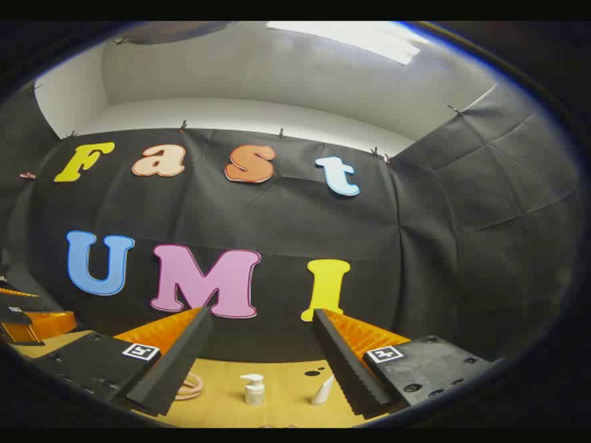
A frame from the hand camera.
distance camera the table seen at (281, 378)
56.4 centimeters.

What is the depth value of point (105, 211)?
56.5 centimeters.

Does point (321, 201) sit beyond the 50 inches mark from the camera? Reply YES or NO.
NO.

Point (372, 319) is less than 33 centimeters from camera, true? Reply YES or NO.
NO.

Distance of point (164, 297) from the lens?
55.5 centimeters.

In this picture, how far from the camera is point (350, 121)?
192.7 centimeters.

